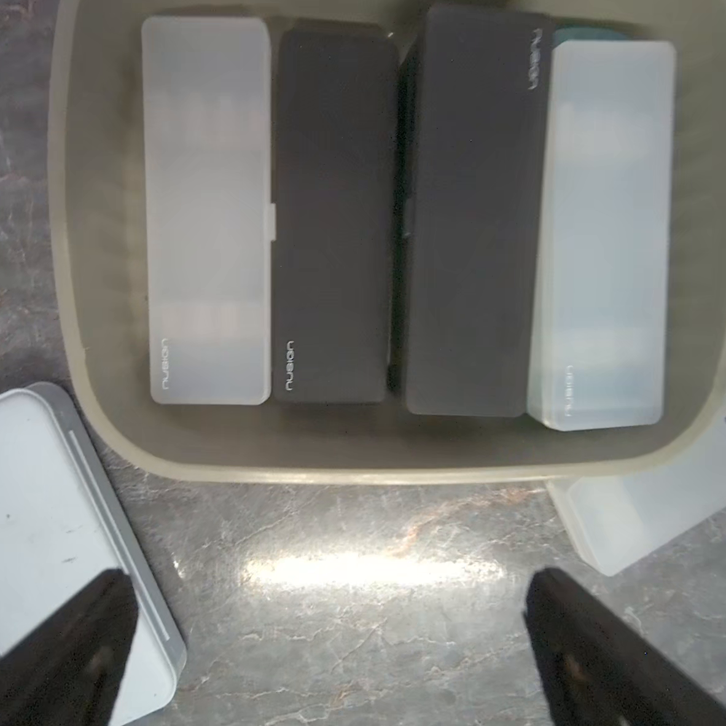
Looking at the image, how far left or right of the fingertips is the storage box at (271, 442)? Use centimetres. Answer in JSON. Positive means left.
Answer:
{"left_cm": 2.8}
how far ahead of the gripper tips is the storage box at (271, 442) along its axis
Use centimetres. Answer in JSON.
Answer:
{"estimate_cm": 12.4}
